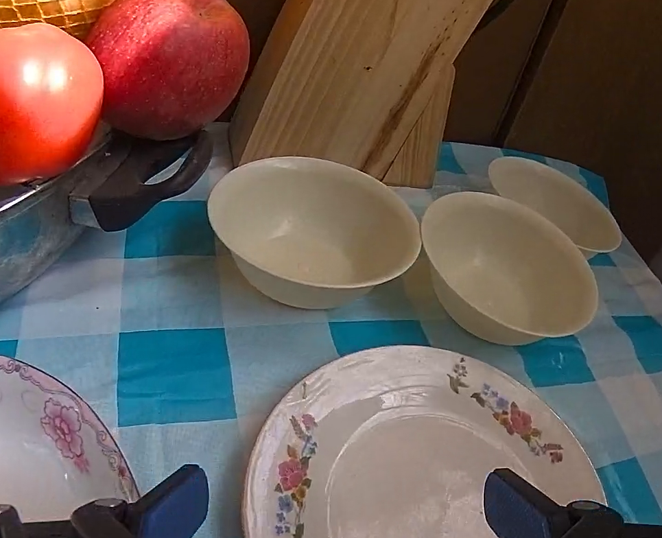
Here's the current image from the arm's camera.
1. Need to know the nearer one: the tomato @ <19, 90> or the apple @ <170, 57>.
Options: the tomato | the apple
the tomato
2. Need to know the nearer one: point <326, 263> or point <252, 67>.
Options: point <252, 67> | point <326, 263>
point <326, 263>
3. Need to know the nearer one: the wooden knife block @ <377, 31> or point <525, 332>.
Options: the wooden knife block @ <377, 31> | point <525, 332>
point <525, 332>
